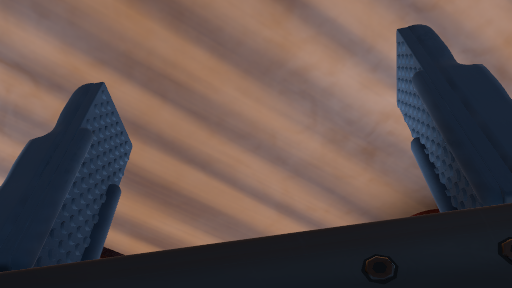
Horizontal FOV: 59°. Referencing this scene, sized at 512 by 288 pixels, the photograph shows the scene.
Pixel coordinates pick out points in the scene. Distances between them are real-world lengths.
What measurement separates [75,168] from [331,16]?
23.3cm

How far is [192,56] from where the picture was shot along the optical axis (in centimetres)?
32.3

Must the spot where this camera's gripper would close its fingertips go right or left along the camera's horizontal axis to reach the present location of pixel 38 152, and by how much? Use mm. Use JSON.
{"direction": "left", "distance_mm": 57}

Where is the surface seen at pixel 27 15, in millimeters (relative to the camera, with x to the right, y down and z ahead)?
(-155, -87, 304)

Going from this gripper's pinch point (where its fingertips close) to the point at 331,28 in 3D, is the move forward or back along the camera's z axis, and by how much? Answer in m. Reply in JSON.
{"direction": "forward", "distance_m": 0.159}

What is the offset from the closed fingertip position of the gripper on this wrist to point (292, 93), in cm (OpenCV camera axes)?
(2.9, -2.1, 18.9)

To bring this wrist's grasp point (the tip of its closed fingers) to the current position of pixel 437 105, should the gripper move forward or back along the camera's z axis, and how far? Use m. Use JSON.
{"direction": "back", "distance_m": 0.048}

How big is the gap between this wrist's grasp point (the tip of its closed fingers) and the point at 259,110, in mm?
198

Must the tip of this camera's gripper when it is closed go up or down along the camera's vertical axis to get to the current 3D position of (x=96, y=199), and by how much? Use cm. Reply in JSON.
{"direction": "down", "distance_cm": 3.4}

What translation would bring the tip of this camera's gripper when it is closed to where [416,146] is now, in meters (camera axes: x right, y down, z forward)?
(0.047, 0.018, -0.024)

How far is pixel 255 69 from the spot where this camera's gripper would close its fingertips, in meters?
0.180

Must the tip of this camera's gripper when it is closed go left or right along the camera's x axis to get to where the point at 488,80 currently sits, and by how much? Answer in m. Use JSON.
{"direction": "right", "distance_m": 0.056}

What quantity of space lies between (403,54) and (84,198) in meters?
0.101

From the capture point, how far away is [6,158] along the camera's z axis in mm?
375

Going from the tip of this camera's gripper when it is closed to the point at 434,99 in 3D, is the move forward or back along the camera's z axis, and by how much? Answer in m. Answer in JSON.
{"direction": "back", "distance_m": 0.046}

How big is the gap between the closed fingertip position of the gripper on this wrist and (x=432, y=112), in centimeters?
6.4

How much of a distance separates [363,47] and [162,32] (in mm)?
142

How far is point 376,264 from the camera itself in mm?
61

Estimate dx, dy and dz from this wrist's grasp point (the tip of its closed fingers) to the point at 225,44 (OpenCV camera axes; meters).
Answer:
(-0.021, -0.053, 0.165)

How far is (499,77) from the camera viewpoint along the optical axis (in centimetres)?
33.5
